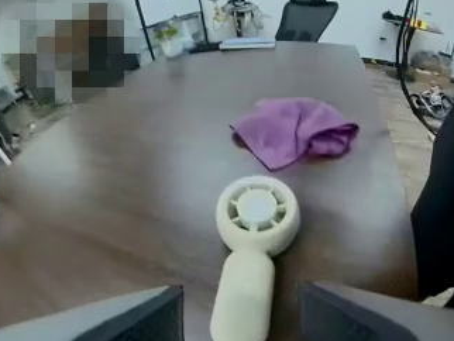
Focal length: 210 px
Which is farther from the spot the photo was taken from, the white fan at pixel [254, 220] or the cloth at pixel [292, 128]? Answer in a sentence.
Between the white fan at pixel [254, 220] and the cloth at pixel [292, 128], the more distant from the lens is the cloth.
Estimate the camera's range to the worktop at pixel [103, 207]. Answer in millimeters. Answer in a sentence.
The camera sees the worktop at pixel [103, 207] at a depth of 255 mm.
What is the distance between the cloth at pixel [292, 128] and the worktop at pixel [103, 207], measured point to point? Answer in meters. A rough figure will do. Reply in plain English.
Straight-line distance, the cloth at pixel [292, 128] to the worktop at pixel [103, 207]: 0.27 m.
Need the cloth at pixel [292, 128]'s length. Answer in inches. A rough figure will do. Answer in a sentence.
In real life, the cloth at pixel [292, 128] is about 6 in long.
